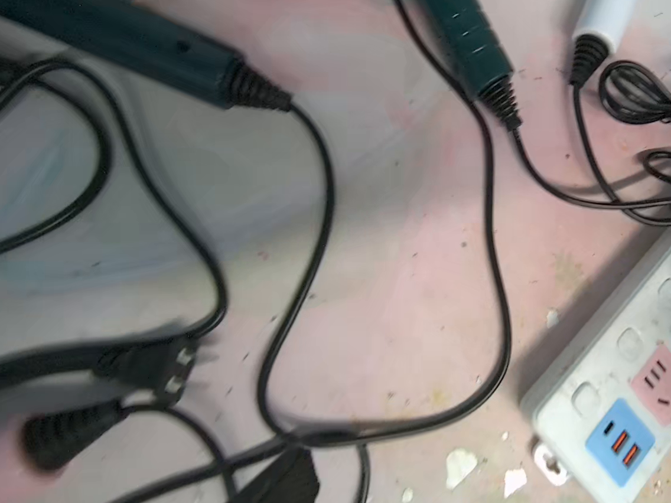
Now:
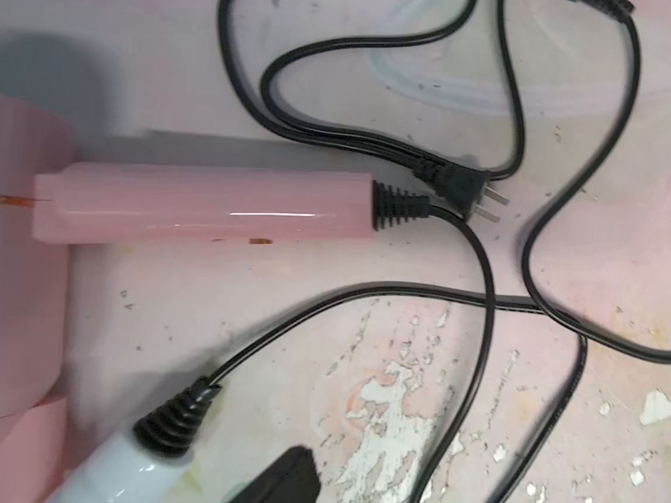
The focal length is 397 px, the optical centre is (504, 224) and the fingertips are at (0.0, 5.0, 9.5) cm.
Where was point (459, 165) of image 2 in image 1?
[148, 342]
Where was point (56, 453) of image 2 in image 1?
out of view
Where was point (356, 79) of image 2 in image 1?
out of view
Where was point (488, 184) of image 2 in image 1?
[187, 349]
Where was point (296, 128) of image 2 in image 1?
out of view
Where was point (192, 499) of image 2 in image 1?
out of view
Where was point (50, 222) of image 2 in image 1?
out of view
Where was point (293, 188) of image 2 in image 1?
out of view
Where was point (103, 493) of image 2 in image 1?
out of view
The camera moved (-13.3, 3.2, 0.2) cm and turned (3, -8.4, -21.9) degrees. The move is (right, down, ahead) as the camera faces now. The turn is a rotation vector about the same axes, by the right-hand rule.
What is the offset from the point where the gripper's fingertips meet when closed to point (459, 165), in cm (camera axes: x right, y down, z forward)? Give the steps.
Match in image 1: (148, 342)
Lens distortion: small
With the camera's turn undone = (148, 342) rotated by (-3, 8.4, 21.9) degrees = (219, 233)
Disparity in x = 219 − 459 = -240 px
Pixels from centre = 219 − 504 = -285 px
Depth = (focal length × move right − pixels from centre × move ahead) / disparity = (397 × (-13.3) − (-285) × 0.2) / (-240) = (-5280.1 − (-57)) / (-240) = -5223.1 / (-240) = 21.8 cm
Right of the camera = (x − centre x) × depth / focal length = (459 − 504) × 21.8 / 397 = -2.5 cm
Down from the camera = (y − centre y) × depth / focal length = (165 − 224) × 21.8 / 397 = -3.2 cm
From the fingertips = (right, down, depth) − fingertips = (-2.5, -3.2, 21.8) − (0.0, 5.0, 9.5) = (-2.5, -8.2, 12.3) cm
Between the fingers? no
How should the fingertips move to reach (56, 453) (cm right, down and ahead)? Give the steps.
Match in image 1: out of view, so can't triangulate
Depth ≈ 17.1 cm
Right of the camera ≈ -19.5 cm
Down from the camera ≈ 9.2 cm
From the fingertips = (right, down, depth) − fingertips = (-19.5, 9.2, 17.1) − (0.0, 5.0, 9.5) = (-19.5, 4.2, 7.6) cm
Between the fingers? no
